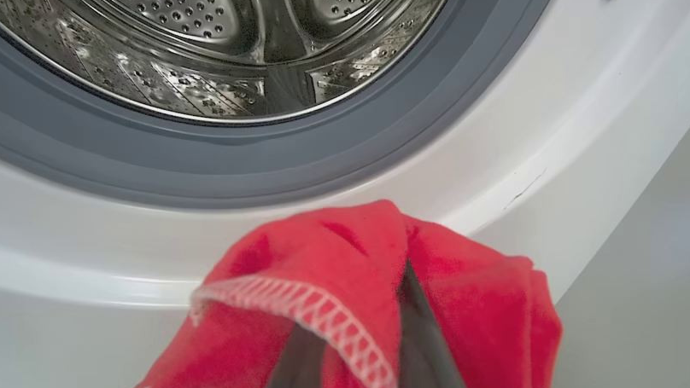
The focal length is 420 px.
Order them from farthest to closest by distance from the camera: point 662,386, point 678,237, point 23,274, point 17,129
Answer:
1. point 678,237
2. point 662,386
3. point 23,274
4. point 17,129

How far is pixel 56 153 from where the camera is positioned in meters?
0.204

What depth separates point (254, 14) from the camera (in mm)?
459

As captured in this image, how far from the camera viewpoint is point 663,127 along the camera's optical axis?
9.25 inches

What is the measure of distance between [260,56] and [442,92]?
1.066ft

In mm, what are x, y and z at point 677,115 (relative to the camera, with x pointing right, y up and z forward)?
(200, 47, 229)

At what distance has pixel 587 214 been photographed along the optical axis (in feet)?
0.940

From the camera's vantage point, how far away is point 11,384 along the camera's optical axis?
32.0 centimetres

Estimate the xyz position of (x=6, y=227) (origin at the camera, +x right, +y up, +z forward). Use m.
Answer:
(-0.179, -0.018, 0.228)

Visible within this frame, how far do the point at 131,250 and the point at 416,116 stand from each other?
0.188 m

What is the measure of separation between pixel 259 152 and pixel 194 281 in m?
0.103

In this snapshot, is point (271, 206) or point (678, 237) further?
point (678, 237)

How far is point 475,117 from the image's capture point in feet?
0.761

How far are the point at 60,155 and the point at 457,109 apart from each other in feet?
0.661

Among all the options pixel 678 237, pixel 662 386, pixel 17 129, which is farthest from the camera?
pixel 678 237

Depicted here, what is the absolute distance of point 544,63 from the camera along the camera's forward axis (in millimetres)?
211

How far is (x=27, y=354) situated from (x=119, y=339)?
0.060 m

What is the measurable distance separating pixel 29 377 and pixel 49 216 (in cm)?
16.7

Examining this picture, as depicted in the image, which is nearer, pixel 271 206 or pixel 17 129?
pixel 17 129

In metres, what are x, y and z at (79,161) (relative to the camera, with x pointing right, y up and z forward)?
(-0.129, 0.016, 0.210)

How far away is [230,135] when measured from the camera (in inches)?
10.33

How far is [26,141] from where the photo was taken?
0.196m

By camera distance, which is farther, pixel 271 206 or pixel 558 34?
pixel 271 206
